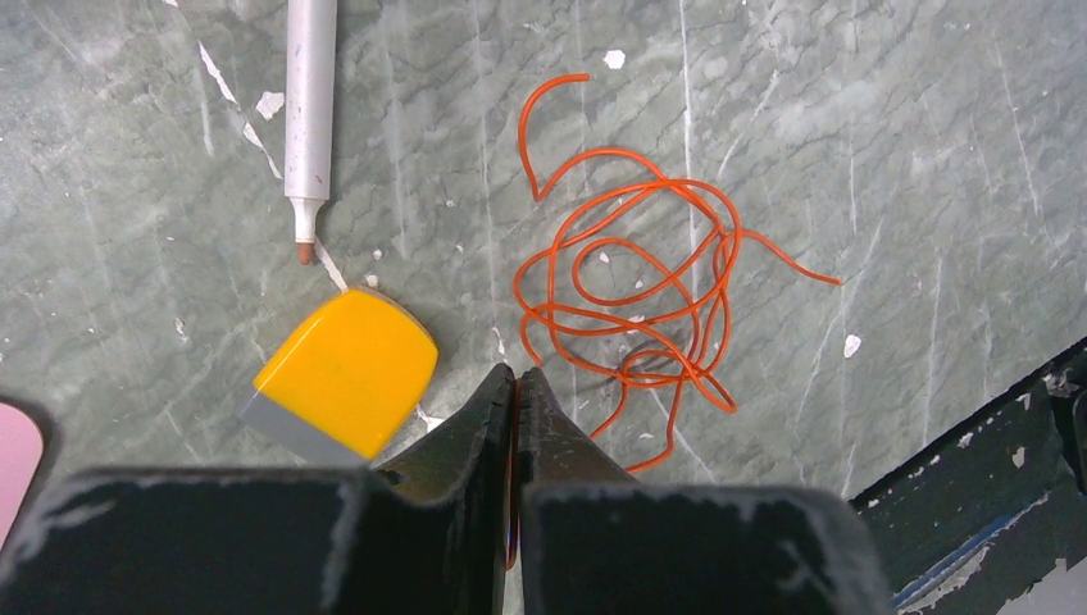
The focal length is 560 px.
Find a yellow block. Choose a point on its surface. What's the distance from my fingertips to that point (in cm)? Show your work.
Where the fingertips would meet: pixel (519, 376), depth: about 14.9 cm
Yellow block: pixel (349, 372), depth: about 16.4 cm
Forward = object depth - fingertip depth = 16.4 - 14.9 = 1.5 cm
Right of the fingertips: about -5.1 cm
Down from the fingertips: about 0.1 cm
Distance = sqrt(forward^2 + right^2 + down^2) = sqrt(1.5^2 + (-5.1)^2 + 0.1^2) = 5.3 cm
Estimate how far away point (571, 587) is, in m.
0.030
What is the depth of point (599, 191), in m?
0.198
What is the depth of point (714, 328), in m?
0.222
